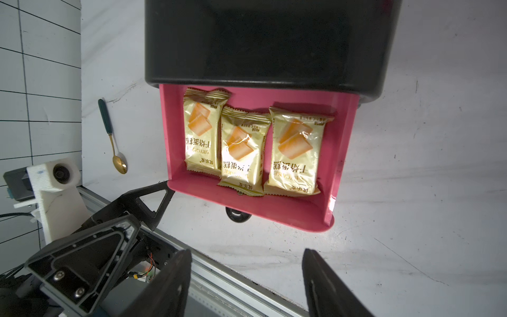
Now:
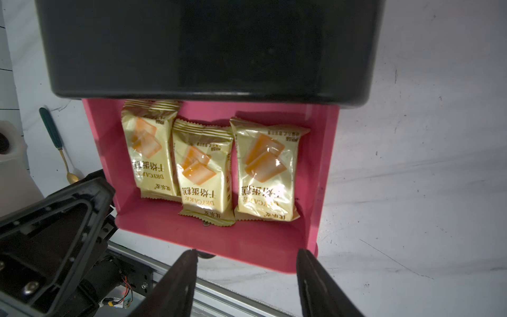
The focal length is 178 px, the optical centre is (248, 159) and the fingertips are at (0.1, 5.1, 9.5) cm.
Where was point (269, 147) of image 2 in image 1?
[299, 130]
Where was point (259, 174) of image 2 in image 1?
[289, 152]
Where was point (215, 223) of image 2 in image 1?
[247, 193]
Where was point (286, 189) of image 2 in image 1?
[310, 166]
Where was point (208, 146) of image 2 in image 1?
[250, 127]
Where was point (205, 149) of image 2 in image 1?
[248, 129]
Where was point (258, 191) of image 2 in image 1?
[287, 167]
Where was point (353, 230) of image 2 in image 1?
[368, 229]
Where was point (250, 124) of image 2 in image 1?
[286, 111]
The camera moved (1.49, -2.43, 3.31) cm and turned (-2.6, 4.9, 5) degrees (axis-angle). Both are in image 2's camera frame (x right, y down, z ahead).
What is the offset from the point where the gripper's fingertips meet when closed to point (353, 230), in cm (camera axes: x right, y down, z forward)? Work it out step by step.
Match in image 1: (368, 229)
Lens distortion: small
Without the rotation = (368, 229) rotated by (2.6, -4.9, -5) degrees = (350, 207)
Disparity in y = 207 - 230 = -23 px
Pixels from centre = 207 - 159 = 48 px
Depth = (focal length * move down - pixels from centre * move ahead) / disparity = (178 * (-2.43) - 48 * 3.31) / (-23) = (-432.54 - 158.88) / (-23) = -591.42 / (-23) = 25.7 cm
Right of the camera: about 15.2 cm
Down from the camera: about 9.7 cm
From the fingertips = (right, down, depth) - fingertips = (15.2, 9.7, 25.7) - (0.1, 5.1, 9.5) = (15.1, 4.6, 16.2) cm
If I closed now, would that point be between the fingertips? no
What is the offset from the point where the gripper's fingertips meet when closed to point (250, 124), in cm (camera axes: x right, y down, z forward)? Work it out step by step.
Match in image 1: (286, 111)
Lens distortion: small, but non-square pixels can throw off triangulation
Estimated depth: about 12.9 cm
Right of the camera = (x - centre x) * depth / focal length = (250 - 248) * 12.9 / 178 = 0.1 cm
Down from the camera = (y - centre y) * depth / focal length = (124 - 159) * 12.9 / 178 = -2.5 cm
From the fingertips = (right, down, depth) - fingertips = (0.1, -2.5, 12.9) - (0.1, 5.1, 9.5) = (0.0, -7.6, 3.4) cm
If I closed now, would that point be between the fingertips? no
